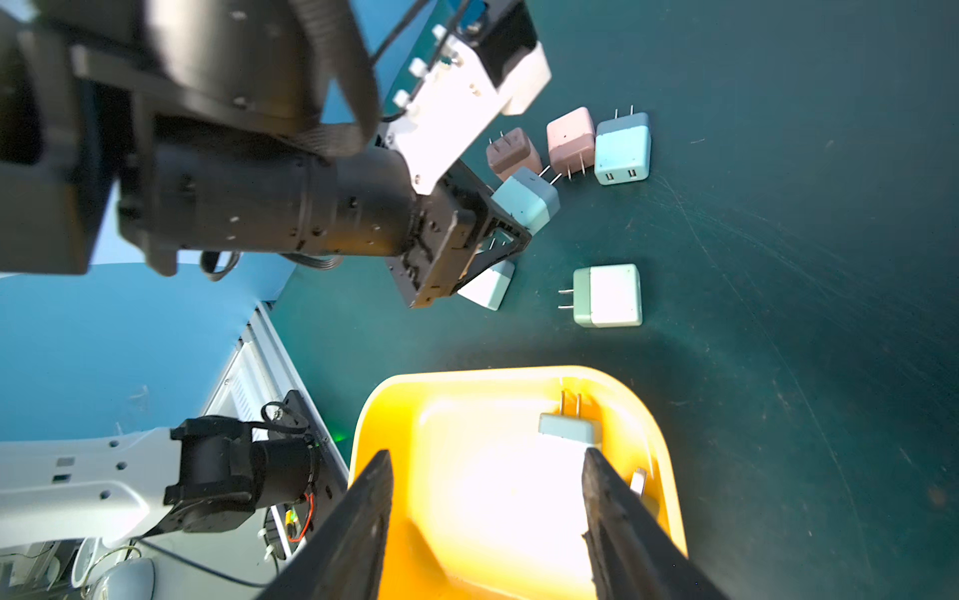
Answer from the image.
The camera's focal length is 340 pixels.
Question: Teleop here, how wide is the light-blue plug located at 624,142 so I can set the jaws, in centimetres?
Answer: roughly 4.2 cm

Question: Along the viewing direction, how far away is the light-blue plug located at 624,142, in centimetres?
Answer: roughly 27.7 cm

